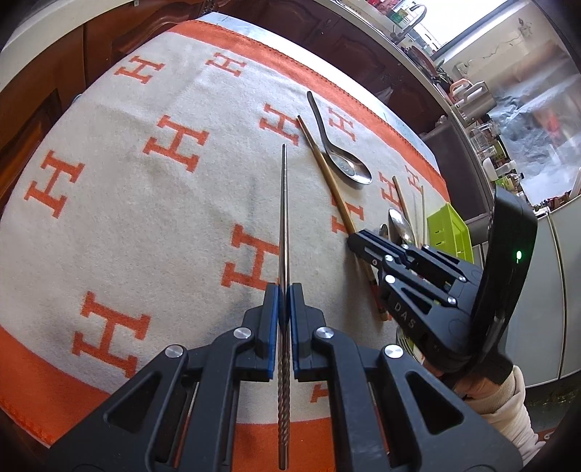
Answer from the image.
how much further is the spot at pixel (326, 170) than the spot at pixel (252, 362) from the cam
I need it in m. 0.154 metres.
